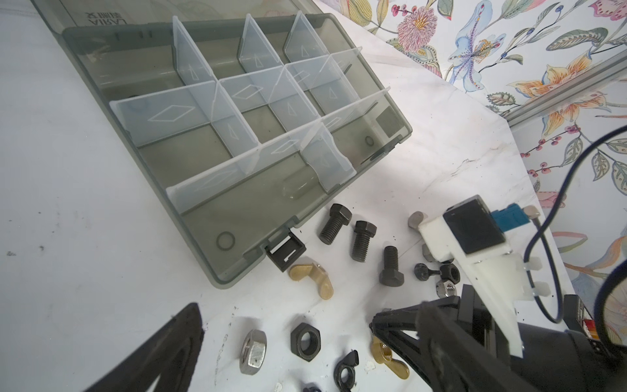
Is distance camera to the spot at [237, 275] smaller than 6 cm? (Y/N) N
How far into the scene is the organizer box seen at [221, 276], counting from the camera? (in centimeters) 14.5
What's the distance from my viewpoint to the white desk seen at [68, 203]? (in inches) 6.2
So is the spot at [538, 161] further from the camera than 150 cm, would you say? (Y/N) N
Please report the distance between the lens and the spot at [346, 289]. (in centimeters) 23.4
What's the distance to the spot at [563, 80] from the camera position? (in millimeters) 591
